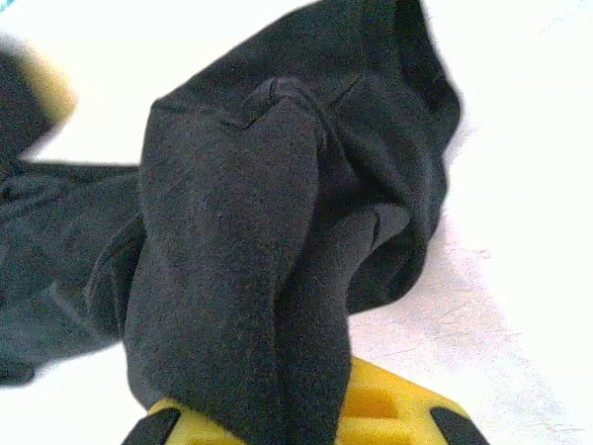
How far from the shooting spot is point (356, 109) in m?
0.221

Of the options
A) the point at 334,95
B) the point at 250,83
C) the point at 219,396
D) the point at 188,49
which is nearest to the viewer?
the point at 219,396

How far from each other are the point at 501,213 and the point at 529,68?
0.091 meters

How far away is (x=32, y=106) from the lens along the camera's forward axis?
0.153 m

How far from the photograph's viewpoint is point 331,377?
7.4cm

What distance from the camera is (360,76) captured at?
234 mm

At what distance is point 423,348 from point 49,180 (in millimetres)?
394

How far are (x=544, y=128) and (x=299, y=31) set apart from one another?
0.165m

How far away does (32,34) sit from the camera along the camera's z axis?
1.583ft

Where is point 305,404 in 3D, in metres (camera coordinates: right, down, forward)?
(0.002, 0.030, 0.065)

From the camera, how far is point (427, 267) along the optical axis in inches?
9.93

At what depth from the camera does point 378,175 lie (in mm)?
211

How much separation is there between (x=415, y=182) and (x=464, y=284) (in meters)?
0.076

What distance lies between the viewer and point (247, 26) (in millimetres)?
335

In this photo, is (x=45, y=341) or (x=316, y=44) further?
(x=45, y=341)

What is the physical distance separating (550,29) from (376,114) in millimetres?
124

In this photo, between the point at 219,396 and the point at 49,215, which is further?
the point at 49,215

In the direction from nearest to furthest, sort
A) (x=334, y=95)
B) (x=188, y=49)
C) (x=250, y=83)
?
(x=334, y=95) < (x=250, y=83) < (x=188, y=49)

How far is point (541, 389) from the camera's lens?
0.718 ft

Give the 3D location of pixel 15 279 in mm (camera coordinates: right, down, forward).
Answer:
(-290, 59, 398)

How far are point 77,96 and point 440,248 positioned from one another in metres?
0.420

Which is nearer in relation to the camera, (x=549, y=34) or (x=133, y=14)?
(x=549, y=34)

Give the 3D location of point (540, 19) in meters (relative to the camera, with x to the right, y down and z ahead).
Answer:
(0.151, -0.126, 0.237)
